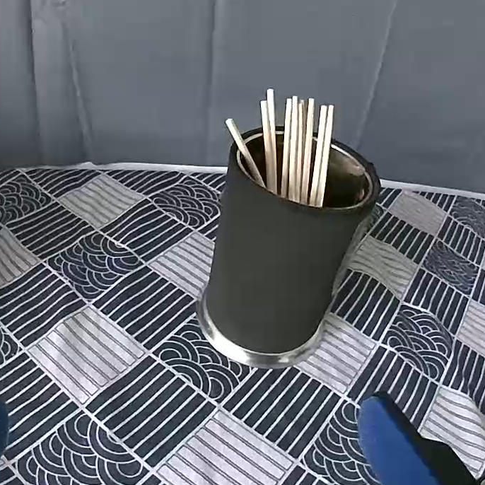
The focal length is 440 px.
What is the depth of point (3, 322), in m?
0.371
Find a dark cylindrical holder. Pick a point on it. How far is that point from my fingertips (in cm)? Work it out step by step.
Where the fingertips would meet: at (179, 387), depth ~ 13.1 cm
Dark cylindrical holder: at (278, 252), depth ~ 27.8 cm
Forward = object depth - fingertip depth = 27.8 - 13.1 = 14.7 cm
Right of the fingertips ~ 6.4 cm
Down from the fingertips ~ -4.9 cm
Distance = sqrt(forward**2 + right**2 + down**2) = sqrt(14.7**2 + 6.4**2 + (-4.9)**2) = 16.8 cm
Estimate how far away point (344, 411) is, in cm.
32.9
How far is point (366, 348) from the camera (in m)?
0.376
